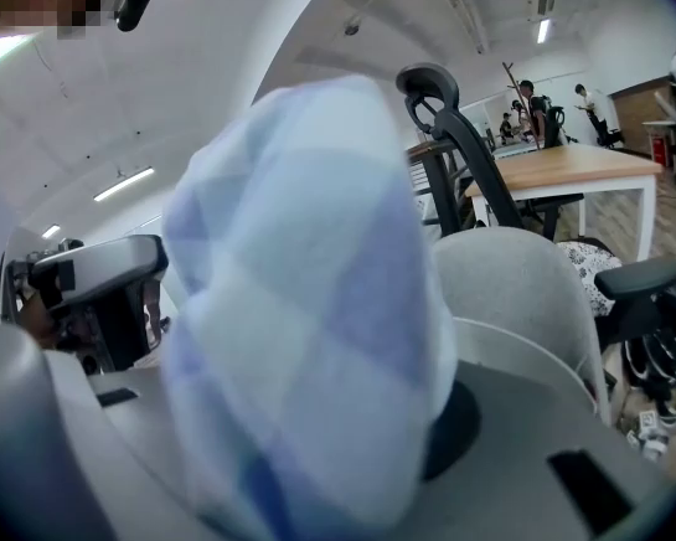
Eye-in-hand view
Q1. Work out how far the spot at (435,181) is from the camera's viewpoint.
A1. 81.3 centimeters

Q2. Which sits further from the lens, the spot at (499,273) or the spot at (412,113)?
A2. the spot at (412,113)

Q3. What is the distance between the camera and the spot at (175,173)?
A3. 253.0 centimeters

